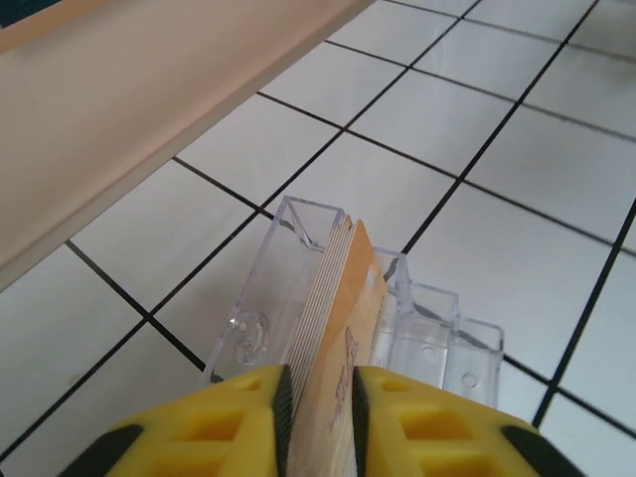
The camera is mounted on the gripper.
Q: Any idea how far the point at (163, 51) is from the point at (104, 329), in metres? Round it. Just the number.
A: 0.22
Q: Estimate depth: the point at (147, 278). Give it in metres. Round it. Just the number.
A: 0.25
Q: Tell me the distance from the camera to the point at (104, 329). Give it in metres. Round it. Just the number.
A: 0.23
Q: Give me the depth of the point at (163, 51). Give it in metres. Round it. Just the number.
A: 0.31
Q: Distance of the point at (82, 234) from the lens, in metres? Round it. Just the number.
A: 0.28
